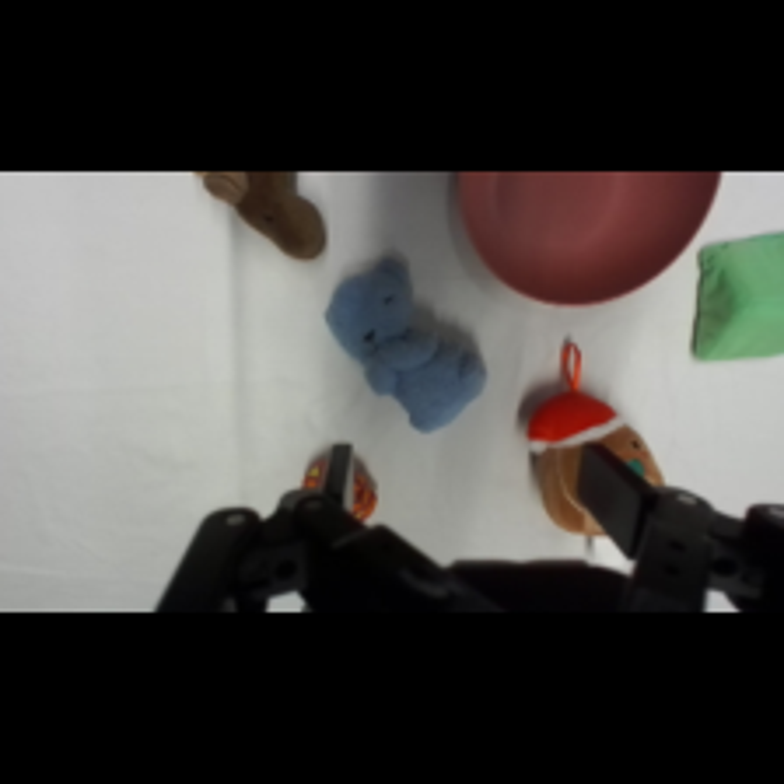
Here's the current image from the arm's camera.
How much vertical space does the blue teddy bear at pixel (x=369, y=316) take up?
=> 7 centimetres
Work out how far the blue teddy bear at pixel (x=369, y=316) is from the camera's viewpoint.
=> 32 centimetres
